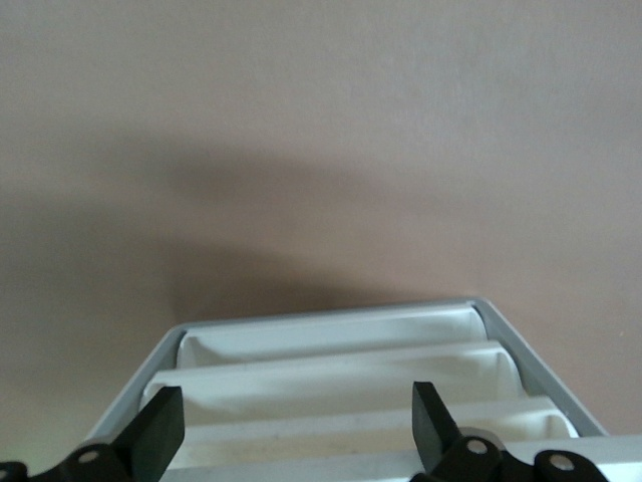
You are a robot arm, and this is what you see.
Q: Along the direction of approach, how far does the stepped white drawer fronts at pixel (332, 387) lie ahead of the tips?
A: 104 millimetres ahead.
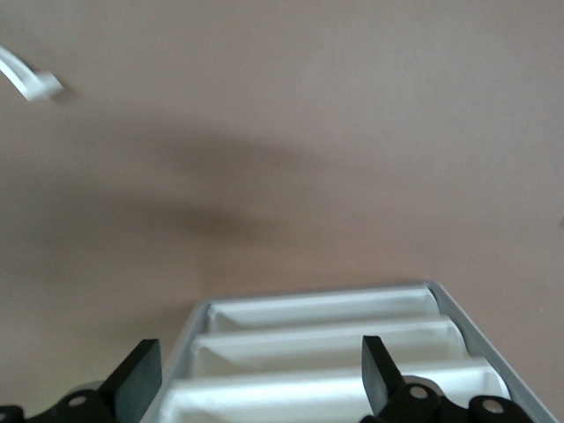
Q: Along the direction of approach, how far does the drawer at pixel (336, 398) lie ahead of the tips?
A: 88 millimetres ahead.
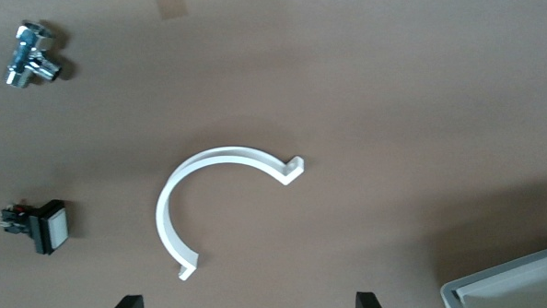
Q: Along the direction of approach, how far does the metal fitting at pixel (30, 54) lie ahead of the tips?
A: 149 millimetres ahead.
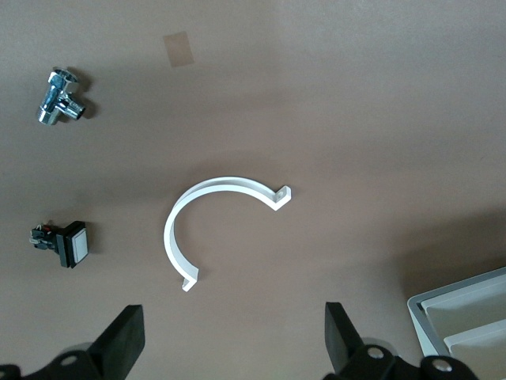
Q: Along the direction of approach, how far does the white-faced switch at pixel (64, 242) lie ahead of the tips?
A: 197 millimetres ahead.
